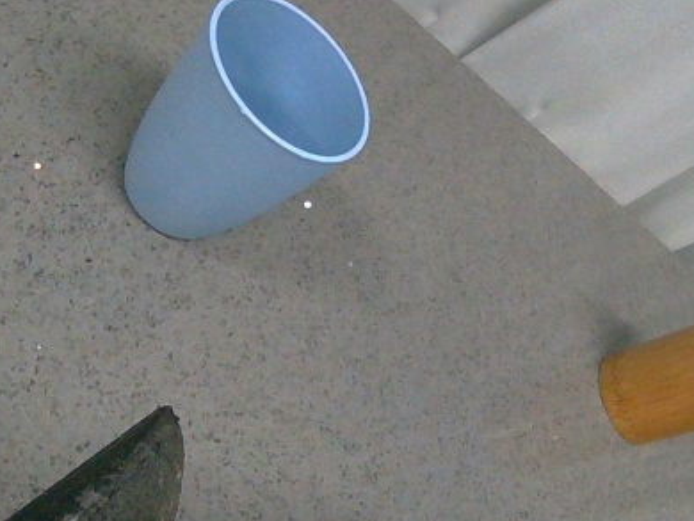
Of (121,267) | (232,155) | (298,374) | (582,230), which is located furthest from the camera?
(582,230)

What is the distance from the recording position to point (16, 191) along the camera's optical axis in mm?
312

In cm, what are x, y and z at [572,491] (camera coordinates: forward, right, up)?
(48.0, 15.9, -16.3)

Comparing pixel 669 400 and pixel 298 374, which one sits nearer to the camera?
pixel 298 374

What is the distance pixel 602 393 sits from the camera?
1.837ft

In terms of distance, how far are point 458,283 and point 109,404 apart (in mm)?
272

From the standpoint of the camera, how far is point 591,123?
685 millimetres

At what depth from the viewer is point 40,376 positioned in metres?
0.283

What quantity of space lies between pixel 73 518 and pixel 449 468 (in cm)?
36.1

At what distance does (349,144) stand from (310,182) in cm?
2.6

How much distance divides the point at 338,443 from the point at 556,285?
0.977 ft

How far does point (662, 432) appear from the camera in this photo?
1.773 ft

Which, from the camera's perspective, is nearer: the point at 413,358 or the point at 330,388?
the point at 330,388

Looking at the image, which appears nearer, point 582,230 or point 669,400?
point 669,400

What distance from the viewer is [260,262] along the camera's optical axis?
1.266ft

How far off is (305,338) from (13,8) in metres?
0.210

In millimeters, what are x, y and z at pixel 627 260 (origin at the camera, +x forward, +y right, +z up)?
(707, 287, 0)

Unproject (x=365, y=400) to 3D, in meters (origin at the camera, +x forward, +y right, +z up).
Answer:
(0.392, 0.011, -0.078)

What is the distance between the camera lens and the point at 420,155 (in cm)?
53.9

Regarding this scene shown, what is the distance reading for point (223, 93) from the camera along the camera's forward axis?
271mm

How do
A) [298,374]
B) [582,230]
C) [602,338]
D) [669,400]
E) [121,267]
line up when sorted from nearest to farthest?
[121,267], [298,374], [669,400], [602,338], [582,230]

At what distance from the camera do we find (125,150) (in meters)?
0.359

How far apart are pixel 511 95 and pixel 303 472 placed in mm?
454
